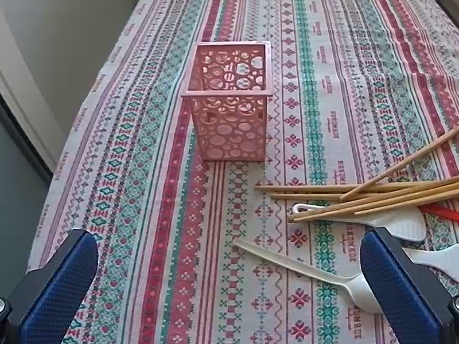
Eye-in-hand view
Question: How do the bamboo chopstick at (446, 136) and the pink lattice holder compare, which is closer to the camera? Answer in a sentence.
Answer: Pretty sure it's the pink lattice holder.

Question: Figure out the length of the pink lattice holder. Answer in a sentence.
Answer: That's around 12.0 centimetres.

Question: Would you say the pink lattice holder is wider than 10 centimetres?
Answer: nope

